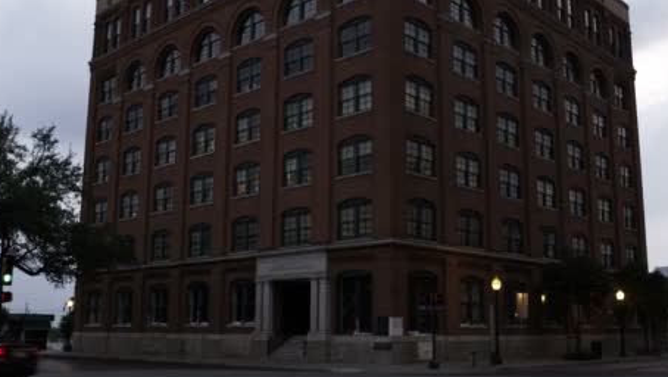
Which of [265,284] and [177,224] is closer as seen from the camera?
[265,284]

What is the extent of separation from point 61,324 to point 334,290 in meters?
43.7

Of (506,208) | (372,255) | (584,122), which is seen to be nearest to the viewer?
(372,255)

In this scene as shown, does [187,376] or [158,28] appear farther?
[158,28]

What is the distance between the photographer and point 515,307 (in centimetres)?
4659

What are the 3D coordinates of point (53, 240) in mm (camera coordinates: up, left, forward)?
(-2610, 13995, 40179)

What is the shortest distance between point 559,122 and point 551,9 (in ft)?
26.9

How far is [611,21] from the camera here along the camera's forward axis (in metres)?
63.6

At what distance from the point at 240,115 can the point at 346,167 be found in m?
10.4

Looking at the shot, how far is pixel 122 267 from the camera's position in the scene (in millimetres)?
56383

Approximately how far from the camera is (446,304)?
4081 centimetres

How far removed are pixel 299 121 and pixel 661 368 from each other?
74.0 feet

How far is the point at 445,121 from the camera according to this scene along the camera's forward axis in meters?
43.1

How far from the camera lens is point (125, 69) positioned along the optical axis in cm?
6055

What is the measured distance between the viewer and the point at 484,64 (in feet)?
155

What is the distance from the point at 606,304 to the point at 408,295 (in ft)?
74.9

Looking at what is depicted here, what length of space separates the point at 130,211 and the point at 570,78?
3308cm

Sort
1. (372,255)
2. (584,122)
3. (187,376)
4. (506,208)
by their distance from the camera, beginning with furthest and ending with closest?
(584,122) > (506,208) > (372,255) > (187,376)

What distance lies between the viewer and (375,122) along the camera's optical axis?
40.2 m

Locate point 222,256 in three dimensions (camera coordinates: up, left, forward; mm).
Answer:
(-4079, 6615, 47673)

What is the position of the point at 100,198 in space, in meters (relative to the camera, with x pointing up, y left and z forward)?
(-0.73, 17.72, 61.07)

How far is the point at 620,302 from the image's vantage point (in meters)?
49.3
